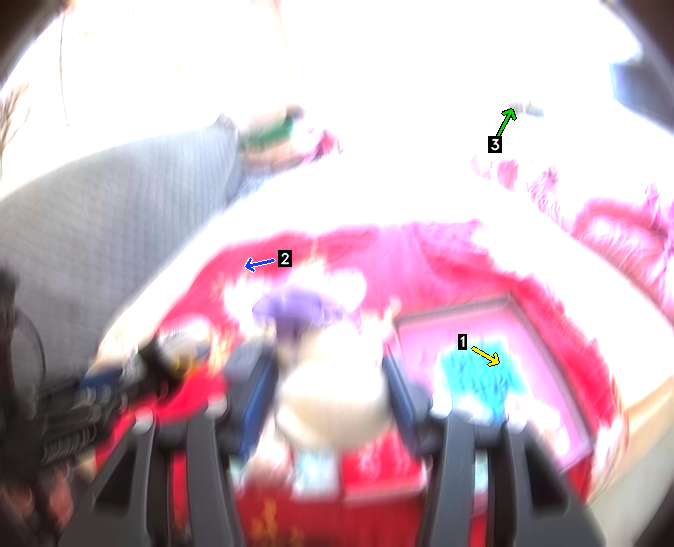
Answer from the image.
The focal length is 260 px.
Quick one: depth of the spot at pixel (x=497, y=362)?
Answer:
30.8 cm, roughly.
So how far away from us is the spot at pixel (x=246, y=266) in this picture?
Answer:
It's 67.8 cm away.
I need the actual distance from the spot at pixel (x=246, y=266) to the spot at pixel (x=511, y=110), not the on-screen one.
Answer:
They're about 335.9 cm apart.
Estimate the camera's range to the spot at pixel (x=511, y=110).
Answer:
195.9 cm, roughly.
